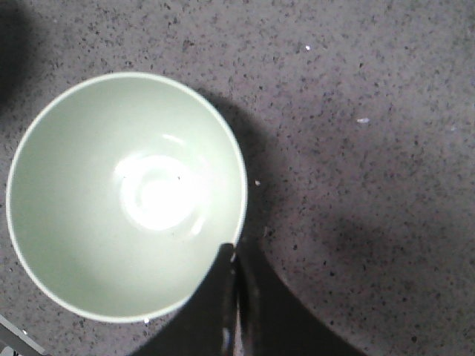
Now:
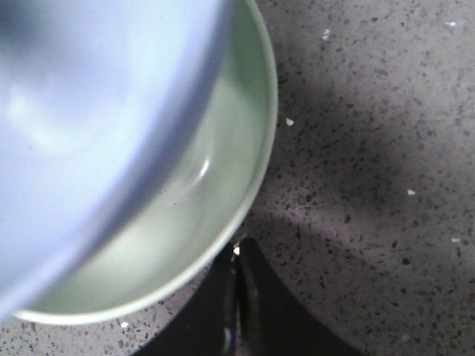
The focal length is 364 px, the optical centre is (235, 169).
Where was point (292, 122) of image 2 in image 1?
[259, 183]
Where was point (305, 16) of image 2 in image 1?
[266, 112]
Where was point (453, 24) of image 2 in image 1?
[360, 121]
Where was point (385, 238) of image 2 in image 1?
[318, 261]
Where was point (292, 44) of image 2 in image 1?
[257, 131]
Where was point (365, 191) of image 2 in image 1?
[305, 230]
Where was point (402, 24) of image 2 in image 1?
[328, 120]
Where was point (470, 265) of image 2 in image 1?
[370, 278]
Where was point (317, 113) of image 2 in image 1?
[274, 178]
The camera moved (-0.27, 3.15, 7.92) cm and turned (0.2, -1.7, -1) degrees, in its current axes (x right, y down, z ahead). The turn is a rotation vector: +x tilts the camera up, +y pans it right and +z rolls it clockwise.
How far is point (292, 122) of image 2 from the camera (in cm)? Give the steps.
Match in image 1: (259, 183)
Lens distortion: small
Corrected for the turn = (259, 183) rotated by (-0.2, 1.7, 1) degrees = (270, 185)
Parallax in y = 185 - 122 = 63 px
Pixels from centre = 185 - 169 = 16 px
Depth = (focal length * move down - pixels from centre * move ahead) / parallax = (364 * 3.15 - 16 * 7.92) / 63 = (1146.6 - 126.72) / 63 = 1019.88 / 63 = 16.2 cm
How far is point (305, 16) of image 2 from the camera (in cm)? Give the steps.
Match in image 1: (266, 112)
Lens distortion: small
Corrected for the turn = (266, 112) rotated by (-0.2, 1.7, 1) degrees = (278, 114)
Parallax in y = 114 - 16 = 98 px
Pixels from centre = 114 - 169 = -55 px
Depth = (focal length * move down - pixels from centre * move ahead) / parallax = (364 * 3.15 - (-55) * 7.92) / 98 = (1146.6 - (-435.6)) / 98 = 1582.2 / 98 = 16.1 cm
